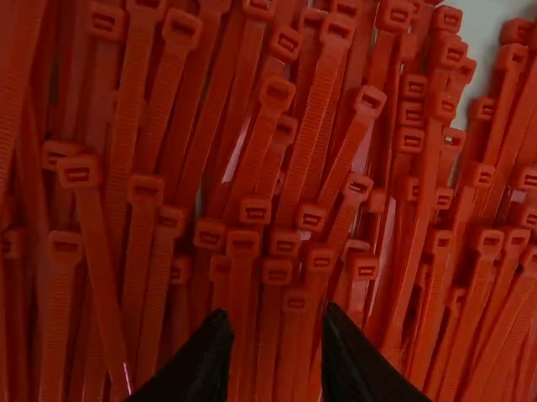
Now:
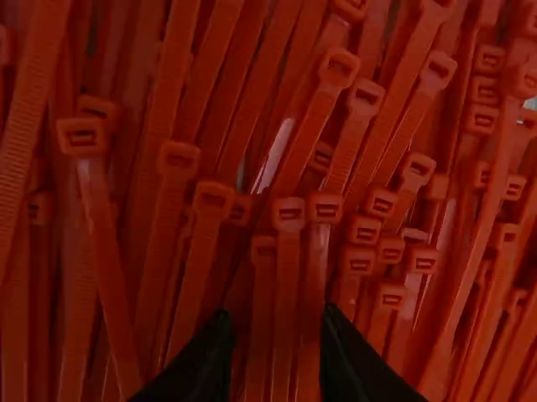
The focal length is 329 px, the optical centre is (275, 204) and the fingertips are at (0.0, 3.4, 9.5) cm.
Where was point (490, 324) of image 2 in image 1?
[433, 321]
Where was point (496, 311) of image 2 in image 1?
[438, 308]
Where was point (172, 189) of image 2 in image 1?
[141, 216]
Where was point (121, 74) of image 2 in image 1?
[82, 119]
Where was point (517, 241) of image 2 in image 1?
[451, 245]
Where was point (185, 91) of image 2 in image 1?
[140, 132]
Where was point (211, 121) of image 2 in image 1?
[169, 155]
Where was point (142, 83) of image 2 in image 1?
[102, 127]
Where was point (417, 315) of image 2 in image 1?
[368, 316]
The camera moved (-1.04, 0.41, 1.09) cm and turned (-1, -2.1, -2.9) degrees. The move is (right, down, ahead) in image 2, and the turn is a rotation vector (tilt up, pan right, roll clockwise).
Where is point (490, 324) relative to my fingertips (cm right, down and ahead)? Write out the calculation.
Same point in image 1: (433, 321)
Lens distortion: small
Without the rotation = (433, 321) rotated by (1, 2.1, 2.9) degrees = (441, 325)
Parallax in x = 441 - 490 = -49 px
Pixels from centre = 441 - 275 = 166 px
Depth = (focal length × move right - pixels from centre × move ahead) / parallax = (329 × (-1.04) - 166 × 1.09) / (-49) = (-342.16 - 180.94) / (-49) = -523.1 / (-49) = 10.7 cm
Right of the camera = (x - centre x) × depth / focal length = (490 - 275) × 10.7 / 329 = 7.0 cm
Down from the camera = (y - centre y) × depth / focal length = (324 - 204) × 10.7 / 329 = 3.9 cm
Offset = (right, down, depth) - fingertips = (7.0, 3.9, 10.7) - (0.0, 3.4, 9.5) = (7.0, 0.5, 1.2) cm
Between the fingers? no
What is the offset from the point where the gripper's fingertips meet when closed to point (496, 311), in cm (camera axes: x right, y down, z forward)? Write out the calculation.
Same point in image 1: (438, 308)
Lens distortion: small
Without the rotation = (438, 308) rotated by (1, 2.1, 2.9) degrees = (447, 312)
Parallax in x = 447 - 496 = -49 px
Pixels from centre = 447 - 275 = 172 px
Depth = (focal length × move right - pixels from centre × move ahead) / parallax = (329 × (-1.04) - 172 × 1.09) / (-49) = (-342.16 - 187.48) / (-49) = -529.64 / (-49) = 10.8 cm
Right of the camera = (x - centre x) × depth / focal length = (496 - 275) × 10.8 / 329 = 7.3 cm
Down from the camera = (y - centre y) × depth / focal length = (311 - 204) × 10.8 / 329 = 3.5 cm
Offset = (right, down, depth) - fingertips = (7.3, 3.5, 10.8) - (0.0, 3.4, 9.5) = (7.3, 0.1, 1.3) cm
Between the fingers? no
